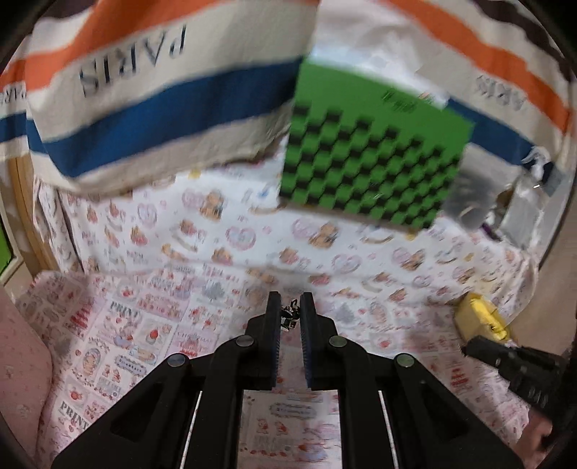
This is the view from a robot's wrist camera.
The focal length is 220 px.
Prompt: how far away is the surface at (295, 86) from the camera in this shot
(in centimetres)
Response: Roughly 20.6 centimetres.

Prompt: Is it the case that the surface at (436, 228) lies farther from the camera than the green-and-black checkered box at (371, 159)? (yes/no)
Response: Yes.

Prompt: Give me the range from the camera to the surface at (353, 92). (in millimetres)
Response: Roughly 141 millimetres.

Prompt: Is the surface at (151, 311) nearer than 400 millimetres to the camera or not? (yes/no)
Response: Yes.

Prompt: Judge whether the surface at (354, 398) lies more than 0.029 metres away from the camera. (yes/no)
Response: Yes.

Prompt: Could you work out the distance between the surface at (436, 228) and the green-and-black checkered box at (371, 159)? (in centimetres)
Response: Roughly 14.0 centimetres.

